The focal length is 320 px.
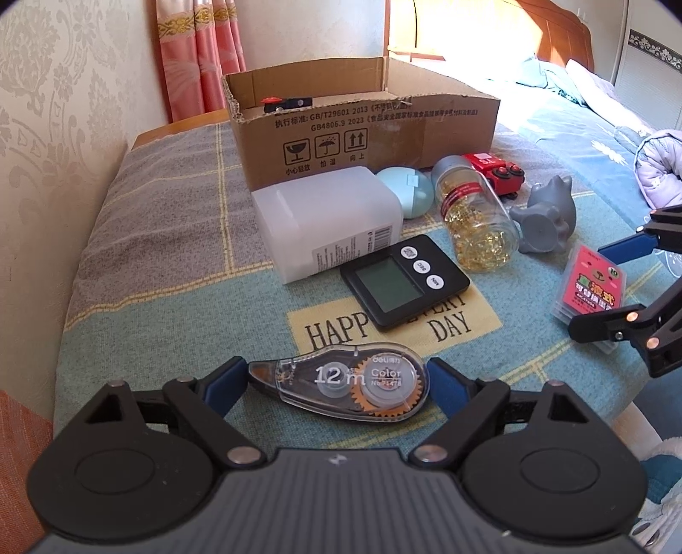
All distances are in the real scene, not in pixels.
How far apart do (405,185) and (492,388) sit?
7.09 inches

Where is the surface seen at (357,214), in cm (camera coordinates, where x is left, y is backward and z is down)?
(-1.2, -18.2, -4.2)

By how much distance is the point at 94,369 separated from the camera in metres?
0.15

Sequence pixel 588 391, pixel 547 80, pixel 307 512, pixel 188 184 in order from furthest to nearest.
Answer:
pixel 547 80, pixel 188 184, pixel 588 391, pixel 307 512

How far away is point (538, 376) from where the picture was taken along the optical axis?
0.495 ft

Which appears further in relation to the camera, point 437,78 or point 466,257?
point 437,78

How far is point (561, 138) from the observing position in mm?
673

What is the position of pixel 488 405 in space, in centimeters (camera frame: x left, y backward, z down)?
(-4.2, -7.7, 3.4)

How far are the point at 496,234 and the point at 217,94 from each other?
882 mm

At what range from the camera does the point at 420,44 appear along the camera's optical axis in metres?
1.10

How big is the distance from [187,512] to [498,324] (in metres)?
0.18

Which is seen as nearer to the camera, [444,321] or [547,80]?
[444,321]

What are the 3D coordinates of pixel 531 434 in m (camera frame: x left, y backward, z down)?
(-0.046, -0.058, 0.035)

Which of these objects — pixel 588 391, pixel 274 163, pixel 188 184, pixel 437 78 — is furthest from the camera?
pixel 437 78

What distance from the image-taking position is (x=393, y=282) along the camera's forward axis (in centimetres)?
18.8

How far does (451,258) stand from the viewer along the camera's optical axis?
0.695 ft

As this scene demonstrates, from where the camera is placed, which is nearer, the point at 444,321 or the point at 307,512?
the point at 307,512

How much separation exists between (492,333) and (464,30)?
1.60 m

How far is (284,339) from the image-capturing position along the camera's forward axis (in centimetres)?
17.3

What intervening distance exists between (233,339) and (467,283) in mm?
144

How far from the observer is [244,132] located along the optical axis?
0.634ft

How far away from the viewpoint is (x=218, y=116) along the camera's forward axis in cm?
41.0

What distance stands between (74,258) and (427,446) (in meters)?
0.30
